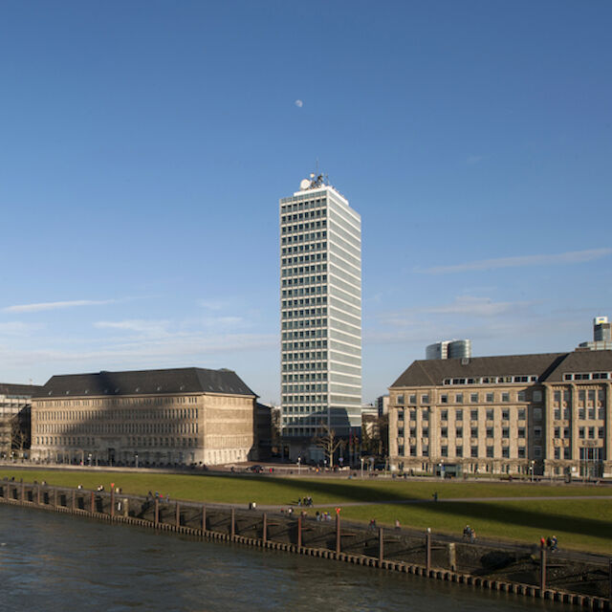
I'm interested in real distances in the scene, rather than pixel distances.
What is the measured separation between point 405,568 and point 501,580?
10.6 m

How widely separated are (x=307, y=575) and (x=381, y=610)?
14.4 metres

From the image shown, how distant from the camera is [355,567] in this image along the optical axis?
79.1 meters

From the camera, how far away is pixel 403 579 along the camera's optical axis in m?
73.1

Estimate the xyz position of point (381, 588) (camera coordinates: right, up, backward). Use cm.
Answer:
(713, -2683, -7000)

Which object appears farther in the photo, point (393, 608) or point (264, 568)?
point (264, 568)

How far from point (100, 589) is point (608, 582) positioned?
151 ft

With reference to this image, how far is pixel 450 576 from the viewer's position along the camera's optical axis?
72.2m

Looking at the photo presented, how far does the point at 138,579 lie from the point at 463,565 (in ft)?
107

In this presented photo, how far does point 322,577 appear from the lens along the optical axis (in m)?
74.8

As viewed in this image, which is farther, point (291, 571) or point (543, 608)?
point (291, 571)

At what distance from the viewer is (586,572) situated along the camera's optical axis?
64500 mm

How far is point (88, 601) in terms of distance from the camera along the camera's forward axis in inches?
2603

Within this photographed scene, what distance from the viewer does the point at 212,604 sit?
65188mm

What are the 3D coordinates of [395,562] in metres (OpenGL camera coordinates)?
(9.41, -27.01, -77.56)

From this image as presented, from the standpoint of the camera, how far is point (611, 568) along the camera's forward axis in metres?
62.1

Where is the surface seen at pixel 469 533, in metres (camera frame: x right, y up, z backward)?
(16.95, -23.60, -76.62)

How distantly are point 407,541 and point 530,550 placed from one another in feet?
44.2

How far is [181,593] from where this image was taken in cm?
6888

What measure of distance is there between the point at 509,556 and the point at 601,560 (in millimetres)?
8511
